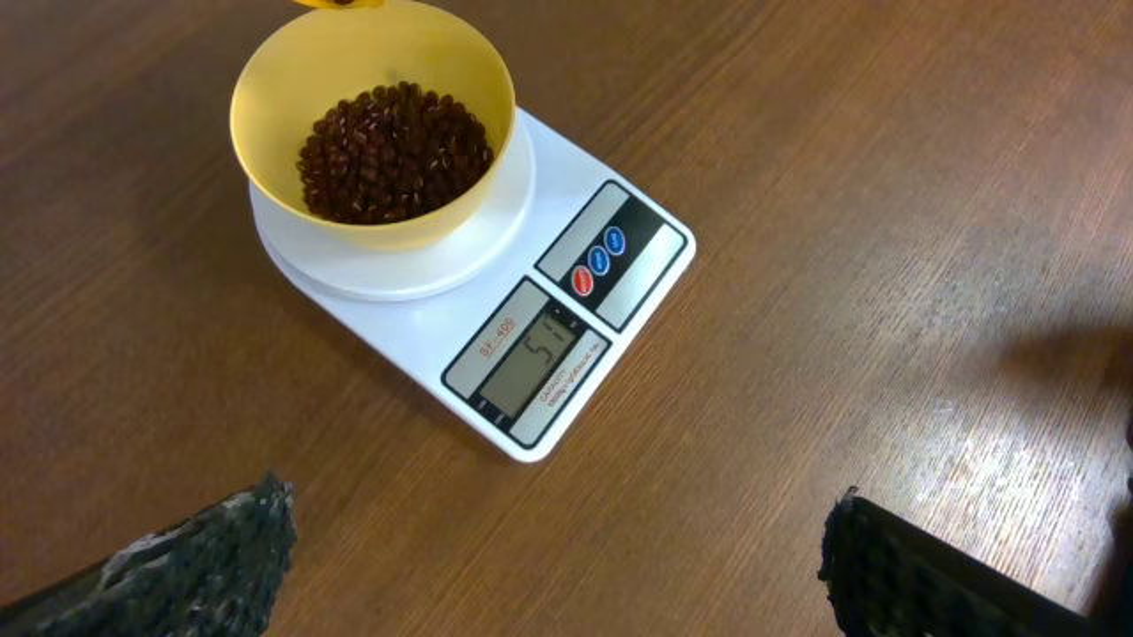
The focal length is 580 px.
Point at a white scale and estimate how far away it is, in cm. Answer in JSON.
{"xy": [505, 312], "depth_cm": 28.5}
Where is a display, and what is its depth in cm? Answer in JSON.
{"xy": [533, 360], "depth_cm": 28.2}
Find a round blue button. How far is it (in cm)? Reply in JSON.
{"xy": [615, 239], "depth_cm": 30.5}
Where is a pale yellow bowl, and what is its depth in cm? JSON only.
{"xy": [344, 52], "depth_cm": 27.7}
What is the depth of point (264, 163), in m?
0.249
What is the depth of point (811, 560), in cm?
27.8
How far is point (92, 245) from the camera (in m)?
0.308
